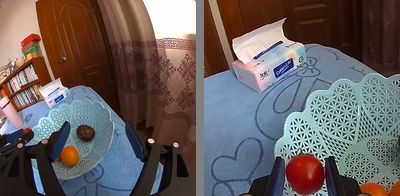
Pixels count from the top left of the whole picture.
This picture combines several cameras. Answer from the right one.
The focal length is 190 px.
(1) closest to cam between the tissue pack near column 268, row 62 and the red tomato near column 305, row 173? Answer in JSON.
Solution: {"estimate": "red tomato"}
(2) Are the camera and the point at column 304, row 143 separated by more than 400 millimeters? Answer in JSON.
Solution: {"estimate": false}
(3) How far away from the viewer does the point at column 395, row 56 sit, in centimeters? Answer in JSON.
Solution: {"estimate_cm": 74.5}
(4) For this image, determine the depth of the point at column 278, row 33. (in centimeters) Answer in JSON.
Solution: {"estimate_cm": 38.5}
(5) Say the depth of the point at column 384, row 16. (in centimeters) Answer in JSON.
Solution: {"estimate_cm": 69.0}
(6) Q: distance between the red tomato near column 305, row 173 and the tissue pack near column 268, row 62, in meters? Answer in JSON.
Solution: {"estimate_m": 0.266}
